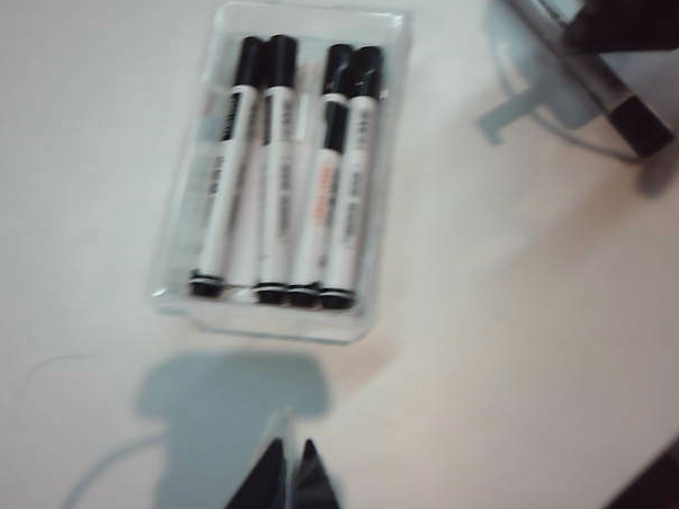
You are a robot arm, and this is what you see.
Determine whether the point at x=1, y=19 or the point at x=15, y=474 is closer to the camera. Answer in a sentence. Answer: In the comparison between the point at x=1, y=19 and the point at x=15, y=474, the closer to the camera is the point at x=15, y=474.
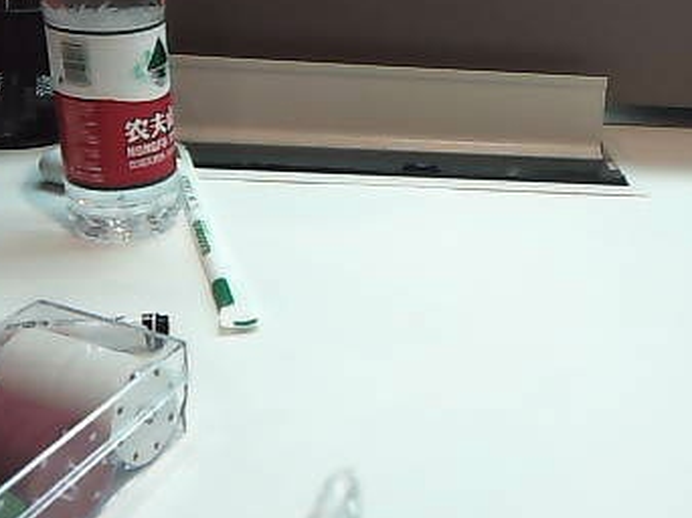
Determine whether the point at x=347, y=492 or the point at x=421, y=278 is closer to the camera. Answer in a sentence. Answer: In the comparison between the point at x=347, y=492 and the point at x=421, y=278, the closer to the camera is the point at x=347, y=492.
